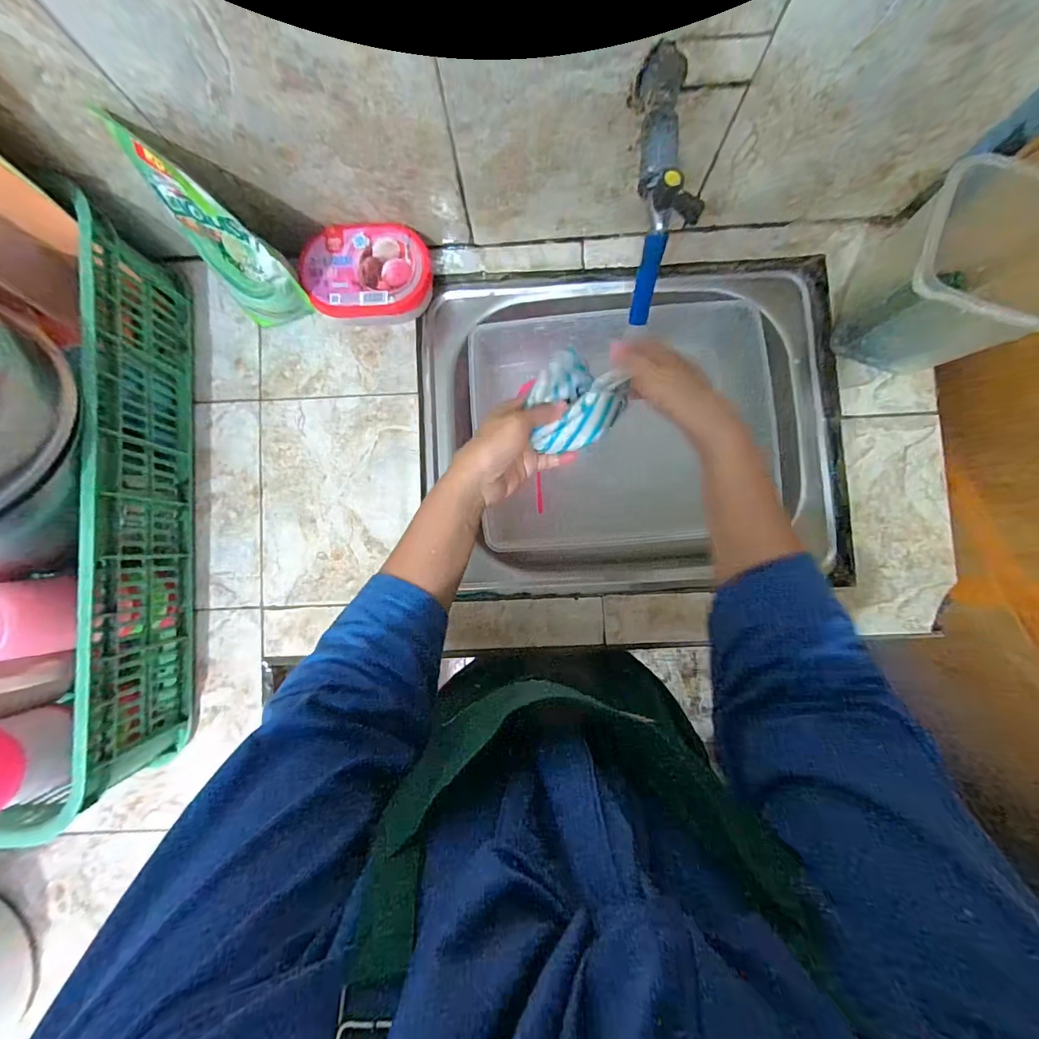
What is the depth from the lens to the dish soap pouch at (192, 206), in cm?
45.9
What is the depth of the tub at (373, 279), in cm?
52.7
